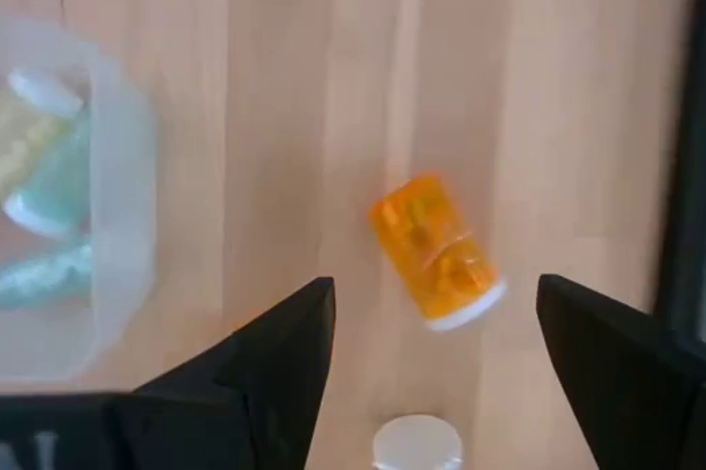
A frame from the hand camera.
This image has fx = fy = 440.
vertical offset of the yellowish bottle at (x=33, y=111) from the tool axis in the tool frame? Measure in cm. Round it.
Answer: Up 4cm
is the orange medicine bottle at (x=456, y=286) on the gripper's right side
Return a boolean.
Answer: True
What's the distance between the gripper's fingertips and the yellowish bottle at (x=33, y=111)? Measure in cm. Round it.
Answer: 21cm
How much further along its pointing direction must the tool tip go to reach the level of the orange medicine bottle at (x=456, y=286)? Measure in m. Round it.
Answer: 0.09m
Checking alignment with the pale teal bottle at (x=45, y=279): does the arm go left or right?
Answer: Left
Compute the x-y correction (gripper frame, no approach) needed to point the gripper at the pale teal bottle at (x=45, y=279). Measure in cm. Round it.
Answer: Left 17cm / down 3cm
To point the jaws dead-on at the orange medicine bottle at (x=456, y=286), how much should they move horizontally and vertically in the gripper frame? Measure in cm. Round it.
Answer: Right 2cm / down 4cm
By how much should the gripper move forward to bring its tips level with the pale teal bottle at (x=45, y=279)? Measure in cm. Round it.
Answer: 8cm
